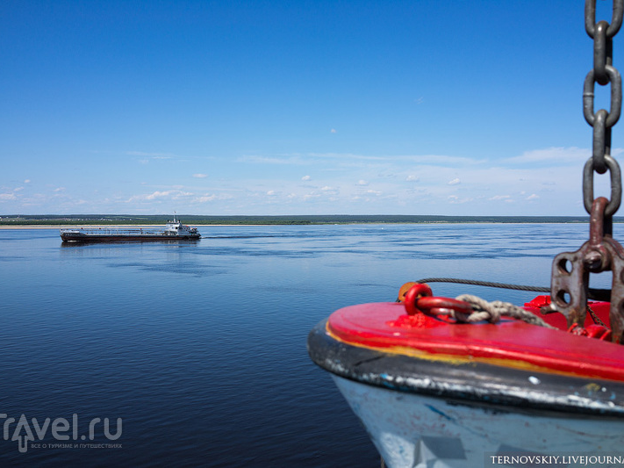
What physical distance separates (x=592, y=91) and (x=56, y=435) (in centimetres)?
1064

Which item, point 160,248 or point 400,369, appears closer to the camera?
point 400,369

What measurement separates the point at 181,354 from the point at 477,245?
60.0 metres

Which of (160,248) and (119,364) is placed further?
(160,248)

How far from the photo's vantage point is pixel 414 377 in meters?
2.91

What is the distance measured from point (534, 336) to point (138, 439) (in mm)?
8616

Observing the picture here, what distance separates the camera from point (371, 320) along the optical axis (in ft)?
11.5

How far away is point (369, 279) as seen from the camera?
102ft

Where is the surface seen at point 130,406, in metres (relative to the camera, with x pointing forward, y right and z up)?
(10.77, -3.99, -3.78)

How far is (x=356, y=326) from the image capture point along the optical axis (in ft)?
11.1

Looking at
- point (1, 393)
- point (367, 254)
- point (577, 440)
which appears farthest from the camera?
point (367, 254)

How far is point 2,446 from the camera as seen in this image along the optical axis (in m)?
9.28

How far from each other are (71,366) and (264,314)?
26.9 ft

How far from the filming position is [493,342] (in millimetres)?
2864

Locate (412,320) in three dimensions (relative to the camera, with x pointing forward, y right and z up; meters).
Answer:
(3.24, 0.67, -0.58)

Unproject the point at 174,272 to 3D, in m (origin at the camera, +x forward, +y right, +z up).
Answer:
(36.89, -10.38, -2.92)

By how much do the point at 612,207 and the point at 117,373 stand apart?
1245 cm

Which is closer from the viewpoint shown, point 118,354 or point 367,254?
point 118,354

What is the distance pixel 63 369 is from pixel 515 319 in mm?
13016

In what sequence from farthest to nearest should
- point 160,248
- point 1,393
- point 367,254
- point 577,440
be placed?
1. point 160,248
2. point 367,254
3. point 1,393
4. point 577,440

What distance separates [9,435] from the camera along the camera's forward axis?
31.7 ft

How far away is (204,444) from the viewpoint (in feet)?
30.4

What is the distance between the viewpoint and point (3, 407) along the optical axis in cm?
1070
